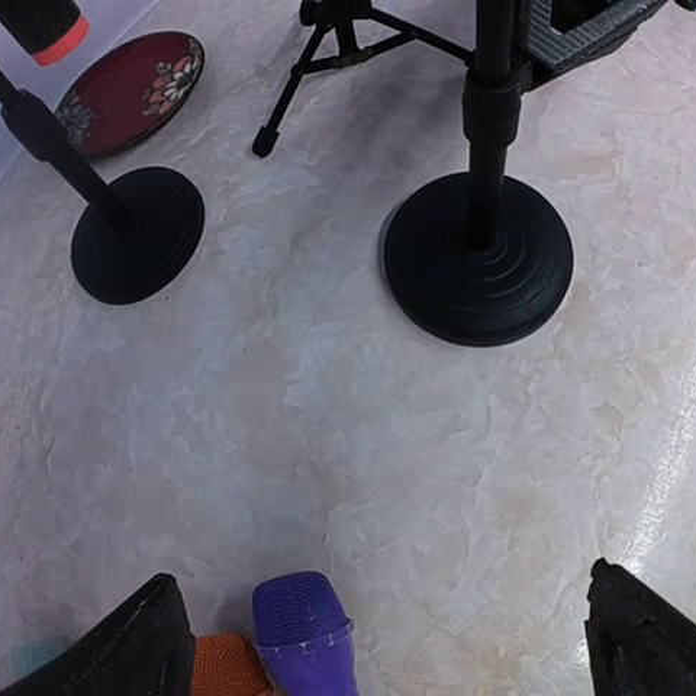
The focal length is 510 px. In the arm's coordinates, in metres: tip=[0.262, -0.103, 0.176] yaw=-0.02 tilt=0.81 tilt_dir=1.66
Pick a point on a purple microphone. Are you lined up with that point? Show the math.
Purple microphone: pixel (303, 627)
Going straight down, the gripper lands at: (426, 554)
Gap right in the picture ≈ -0.053 m
Gap up in the picture ≈ -0.031 m
Picture right, in the arm's axes = (cos(yaw), sin(yaw)) = (cos(-0.02), sin(-0.02)) = (1.000, -0.020)
Picture up, in the arm's axes = (-sin(yaw), cos(yaw)) = (0.020, 1.000)
Move = gap right × picture right + gap up × picture up = -0.053 × (1.000, -0.020) + (-0.031) × (0.020, 1.000) = (-0.054, -0.030) m
Target = tip + move = (0.262, -0.103) + (-0.054, -0.030) = (0.208, -0.133) m
Distance to move = √((-0.054)² + (-0.030)²) = 0.062 m
Lined up (within 0.02 m)? 0.062 ≥ 0.02, so no
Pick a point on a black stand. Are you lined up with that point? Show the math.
Black stand: pixel (139, 228)
Going straight down, the gripper lands at: (426, 554)
Gap right in the picture ≈ -0.185 m
Gap up in the picture ≈ 0.208 m
Picture right, in the arm's axes = (cos(yaw), sin(yaw)) = (cos(-0.02), sin(-0.02)) = (1.000, -0.020)
Picture up, in the arm's axes = (-sin(yaw), cos(yaw)) = (0.020, 1.000)
Move = gap right × picture right + gap up × picture up = -0.185 × (1.000, -0.020) + 0.208 × (0.020, 1.000) = (-0.181, 0.212) m
Target = tip + move = (0.262, -0.103) + (-0.181, 0.212) = (0.081, 0.109) m
Distance to move = √((-0.181)² + 0.212²) = 0.279 m
Lined up (within 0.02 m)? 0.279 ≥ 0.02, so no
